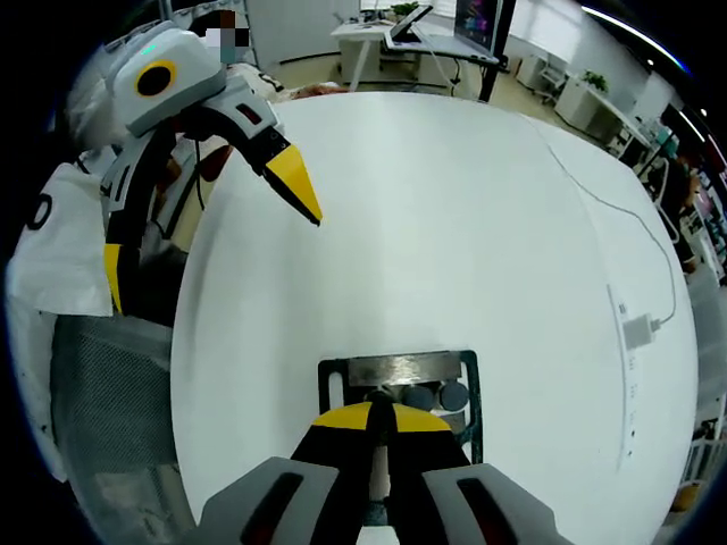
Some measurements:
So which is further, the rubber stoppers located at 454,395 or the point at 281,403? Answer in a sentence.

The point at 281,403 is deeper.

Tell me if the point at 235,454 is beyond 100 millimeters from the camera. Reply YES or NO.

YES

I'm trying to figure out if the point at 364,268 or the point at 526,170 is closer to the camera. Which? Answer in a sentence.

That would be the point at 364,268.

dist the rubber stoppers located at 454,395 to the point at 526,170? Roughly is fine. Answer in a sentence.

I'd say 360 millimeters.

The point at 446,390 vs the point at 255,223: is the first one nearer the camera? Reply YES or NO.

YES

What is the distance between the camera and the point at 183,407? Roughly is fine. Answer in a sentence.

It's about 172 millimeters away.

How far is the point at 364,268 located from the point at 255,223? Roughly is fine. Tell me briefly.

About 143 millimeters, straight-line.

